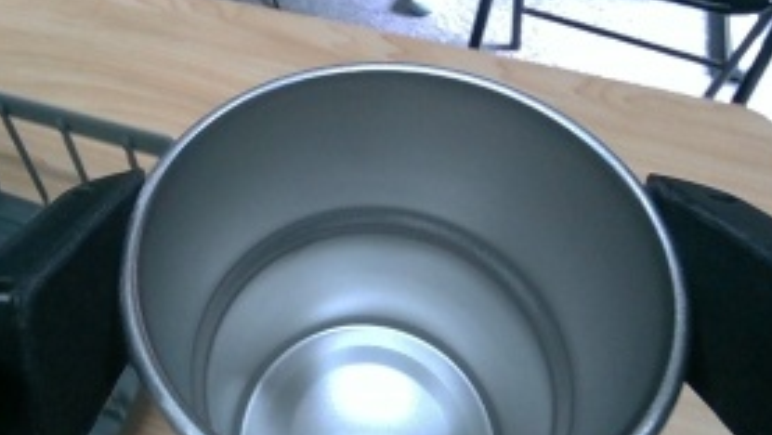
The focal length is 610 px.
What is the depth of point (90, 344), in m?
0.073
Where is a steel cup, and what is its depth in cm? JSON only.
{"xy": [408, 294], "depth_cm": 12.9}
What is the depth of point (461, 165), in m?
0.111
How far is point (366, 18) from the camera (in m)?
1.564
